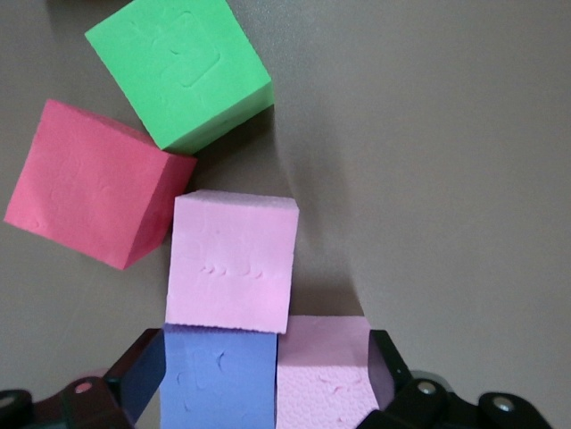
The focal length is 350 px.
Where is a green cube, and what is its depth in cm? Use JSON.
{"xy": [185, 64], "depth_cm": 15.3}
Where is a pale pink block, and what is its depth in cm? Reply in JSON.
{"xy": [324, 386], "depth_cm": 17.7}
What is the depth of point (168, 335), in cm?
17.0
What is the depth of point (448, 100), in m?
0.219
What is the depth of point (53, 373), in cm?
23.5
